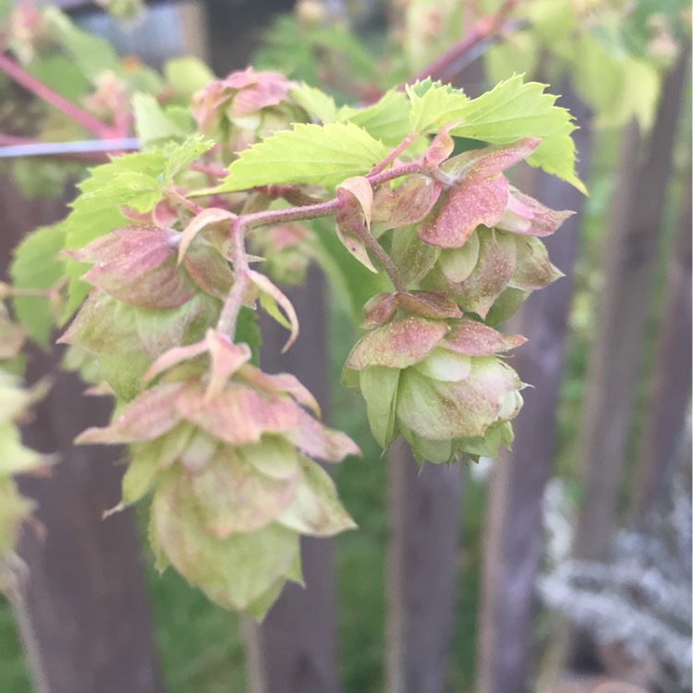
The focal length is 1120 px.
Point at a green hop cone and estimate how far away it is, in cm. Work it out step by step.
Location: (230, 474)
Opposite edges: (180, 349), (277, 593)
Apparent size = √((277 - 180)² + (593 - 349)²) = 263 px
Physical size ≈ 3.5 cm
Depth = focal length × physical size / apparent size = 1120 × 3.5 / 263 = 14.9 cm
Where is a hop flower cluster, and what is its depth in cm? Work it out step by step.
Location: (455, 305)
Opposite edges: (424, 457), (480, 150)
Apparent size = √((480 - 424)² + (457 - 150)²) = 312 px
Physical size ≈ 4.7 cm
Depth = focal length × physical size / apparent size = 1120 × 4.7 / 312 = 16.9 cm
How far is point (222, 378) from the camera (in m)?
0.145
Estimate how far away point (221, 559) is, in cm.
15.0
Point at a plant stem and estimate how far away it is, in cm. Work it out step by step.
Location: (238, 282)
Opposite edges: (229, 337), (242, 219)
Apparent size = √((242 - 229)² + (337 - 219)²) = 119 px
Physical size ≈ 1.6 cm
Depth = focal length × physical size / apparent size = 1120 × 1.6 / 119 = 15.1 cm
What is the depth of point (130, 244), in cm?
16.1
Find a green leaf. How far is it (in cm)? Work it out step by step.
Location: (306, 158)
Opposite edges: (215, 189), (380, 143)
Apparent size = √((380 - 215)² + (189 - 143)²) = 171 px
Physical size ≈ 2.6 cm
Depth = focal length × physical size / apparent size = 1120 × 2.6 / 171 = 17.0 cm
